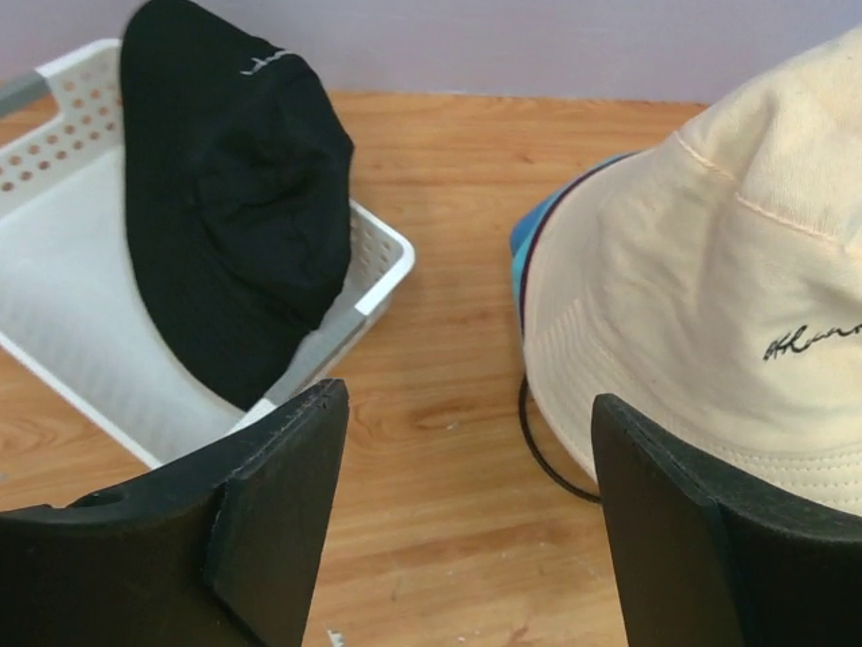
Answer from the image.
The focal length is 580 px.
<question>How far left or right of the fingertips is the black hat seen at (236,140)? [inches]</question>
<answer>Left 6.0 in</answer>
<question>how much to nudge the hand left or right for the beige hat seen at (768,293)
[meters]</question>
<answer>Right 0.094 m</answer>
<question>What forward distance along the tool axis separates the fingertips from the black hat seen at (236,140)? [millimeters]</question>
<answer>243 mm</answer>
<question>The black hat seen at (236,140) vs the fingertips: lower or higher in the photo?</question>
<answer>Higher</answer>
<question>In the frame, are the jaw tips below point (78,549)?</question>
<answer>No</answer>
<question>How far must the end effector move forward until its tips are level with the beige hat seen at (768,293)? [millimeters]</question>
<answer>46 mm</answer>
